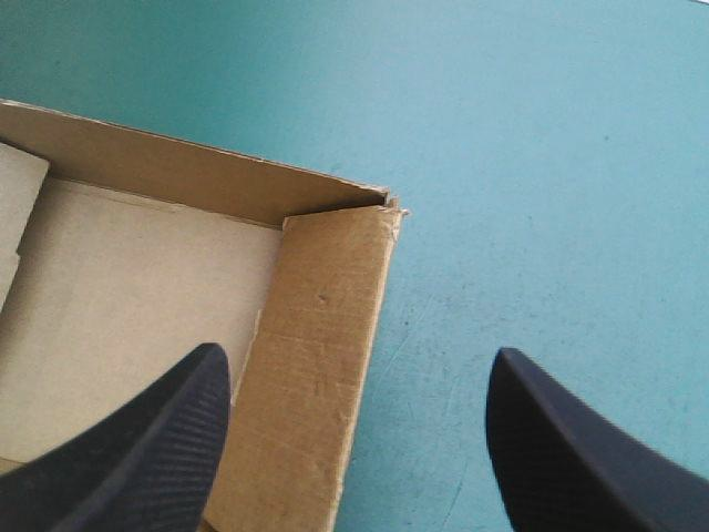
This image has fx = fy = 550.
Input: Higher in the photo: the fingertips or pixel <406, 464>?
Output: the fingertips
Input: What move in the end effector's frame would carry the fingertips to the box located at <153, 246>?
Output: 13.4 centimeters left, 5.9 centimeters down, 23.4 centimeters forward
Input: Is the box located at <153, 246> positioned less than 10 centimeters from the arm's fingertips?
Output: no
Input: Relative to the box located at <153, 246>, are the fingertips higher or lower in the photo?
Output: lower
